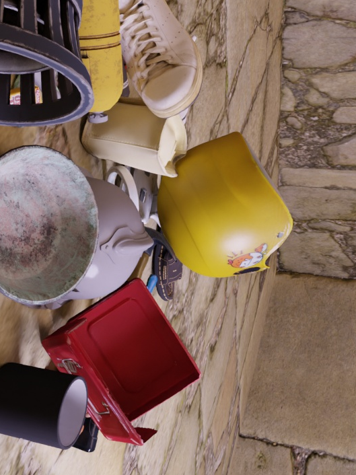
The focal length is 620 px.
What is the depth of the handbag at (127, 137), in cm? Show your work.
Opposite edges: (85, 123), (186, 152)
True size ~ 14.3 cm
Size in pixels = sqrt((186 - 85)**2 + (152 - 123)**2) = 105 px
Distance = focal length * true size / size in pixels = 620 * 14.3 / 105 = 84.4 cm
